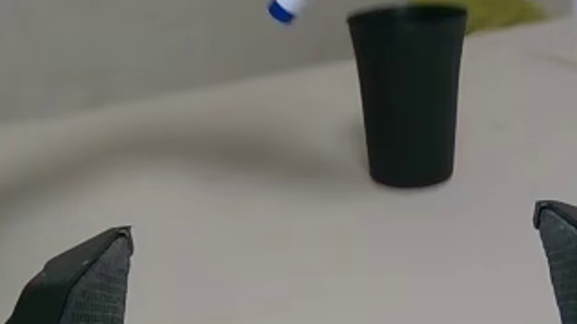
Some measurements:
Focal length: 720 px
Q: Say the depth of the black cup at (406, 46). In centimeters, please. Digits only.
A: 48
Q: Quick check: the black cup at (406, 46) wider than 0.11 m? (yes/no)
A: no
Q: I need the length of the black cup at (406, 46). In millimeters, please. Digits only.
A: 132
